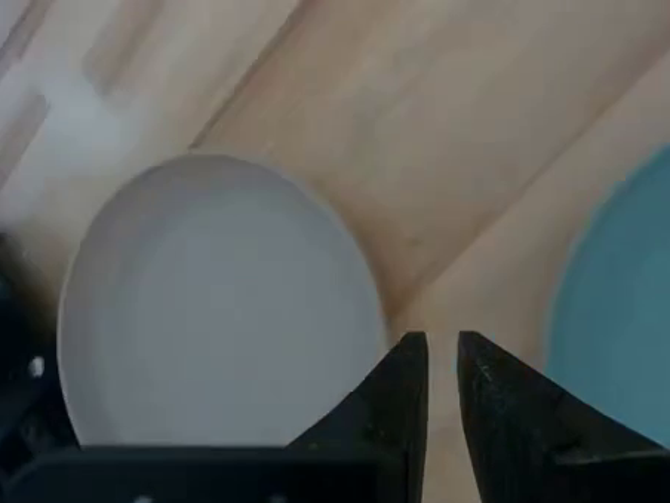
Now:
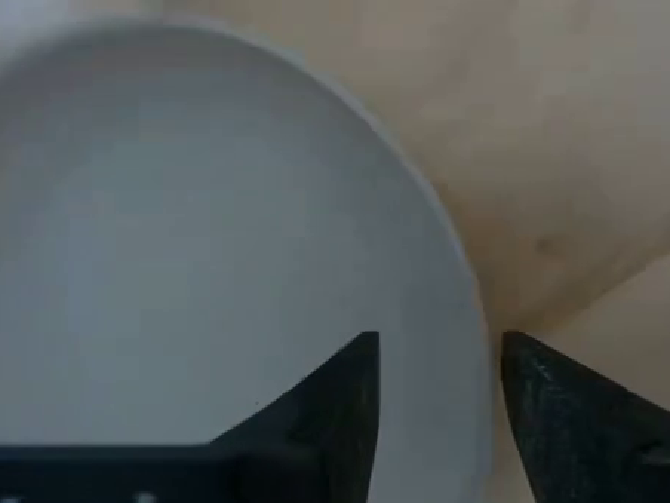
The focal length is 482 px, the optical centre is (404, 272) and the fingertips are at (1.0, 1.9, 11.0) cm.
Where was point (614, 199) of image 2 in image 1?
[445, 210]
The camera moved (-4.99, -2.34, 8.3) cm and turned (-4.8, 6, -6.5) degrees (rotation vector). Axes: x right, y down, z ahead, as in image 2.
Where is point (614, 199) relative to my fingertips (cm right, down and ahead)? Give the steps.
Match in image 1: (445, 210)
Lens distortion: small
With the camera's turn undone = (445, 210) rotated by (4.8, -6, 6.5) degrees = (404, 171)
Shift in x = 404 - 614 = -210 px
Pixels from centre = 404 - 404 = 0 px
Depth = (focal length * move right - pixels from centre * move ahead) / shift = (482 * (-4.99) - 0 * 8.3) / (-210) = (-2405.18 - 0) / (-210) = -2405.18 / (-210) = 11.5 cm
Right of the camera = (x - centre x) * depth / focal length = (614 - 404) * 11.5 / 482 = 5.0 cm
Down from the camera = (y - centre y) * depth / focal length = (199 - 272) * 11.5 / 482 = -1.7 cm
Offset = (right, down, depth) - fingertips = (5.0, -1.7, 11.5) - (1.0, 1.9, 11.0) = (4.0, -3.6, 0.5) cm
Would closing now pinch that exact spot? no
